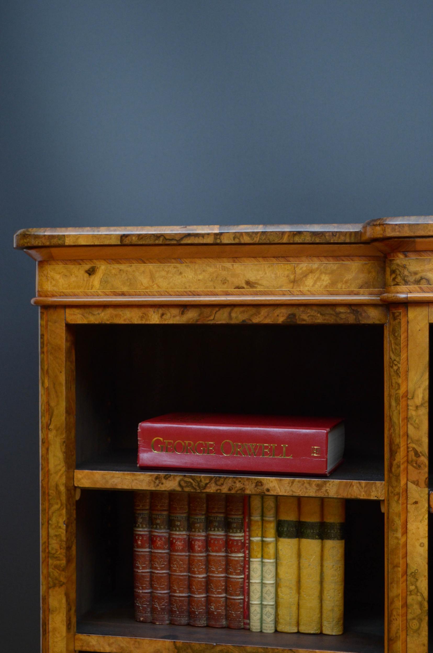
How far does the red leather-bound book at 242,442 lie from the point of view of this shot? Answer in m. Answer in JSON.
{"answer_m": 1.20}

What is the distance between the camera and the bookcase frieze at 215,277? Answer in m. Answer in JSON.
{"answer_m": 1.17}

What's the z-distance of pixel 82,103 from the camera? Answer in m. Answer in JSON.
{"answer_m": 1.52}

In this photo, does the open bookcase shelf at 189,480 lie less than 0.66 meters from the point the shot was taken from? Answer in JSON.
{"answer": false}

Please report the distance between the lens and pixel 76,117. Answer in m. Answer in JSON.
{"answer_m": 1.53}

